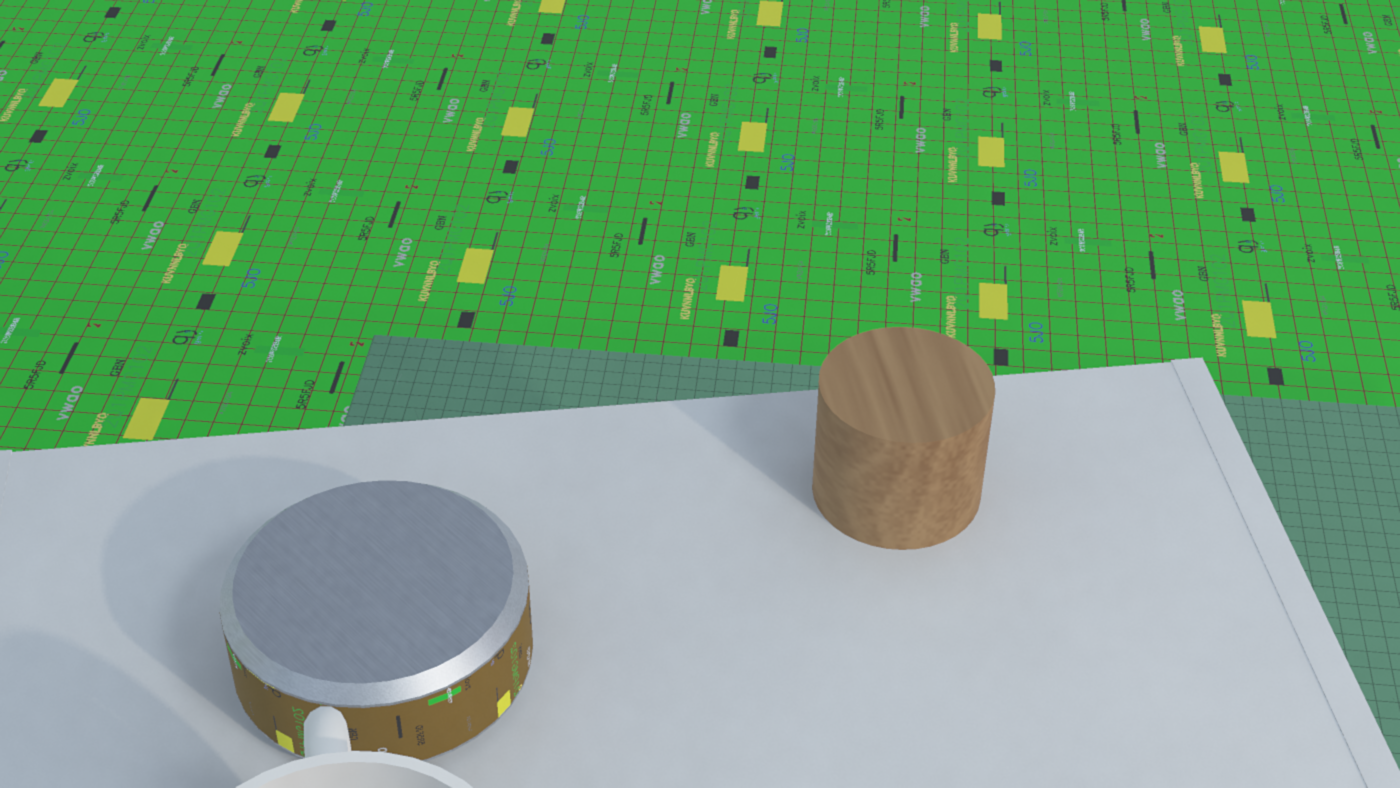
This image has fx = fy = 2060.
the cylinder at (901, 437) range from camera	0.60 m
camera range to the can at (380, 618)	0.56 m
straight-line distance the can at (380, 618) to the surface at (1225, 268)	1.88 m
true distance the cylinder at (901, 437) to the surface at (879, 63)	2.07 m
